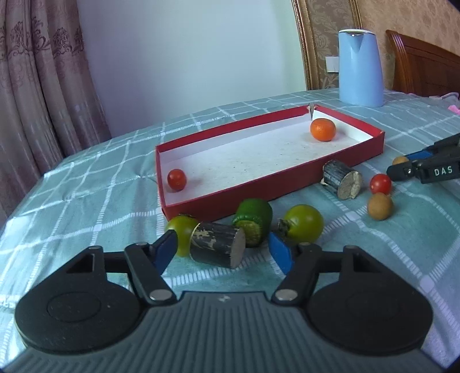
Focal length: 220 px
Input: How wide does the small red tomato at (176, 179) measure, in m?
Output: approximately 0.025 m
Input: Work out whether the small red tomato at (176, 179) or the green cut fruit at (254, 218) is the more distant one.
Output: the small red tomato
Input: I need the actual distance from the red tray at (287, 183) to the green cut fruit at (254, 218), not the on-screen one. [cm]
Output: approximately 7.1 cm
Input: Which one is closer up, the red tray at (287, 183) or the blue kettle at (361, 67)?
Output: the red tray
